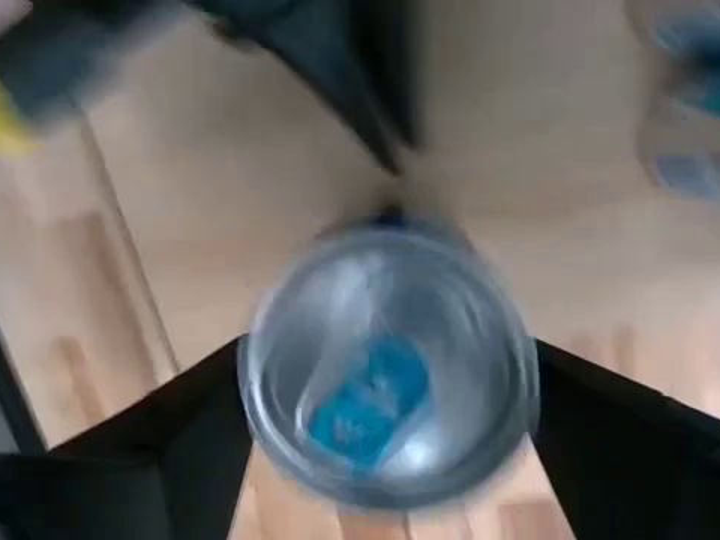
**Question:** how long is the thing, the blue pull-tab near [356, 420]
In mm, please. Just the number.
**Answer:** 22

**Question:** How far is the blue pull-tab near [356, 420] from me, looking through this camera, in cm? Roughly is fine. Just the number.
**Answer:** 8

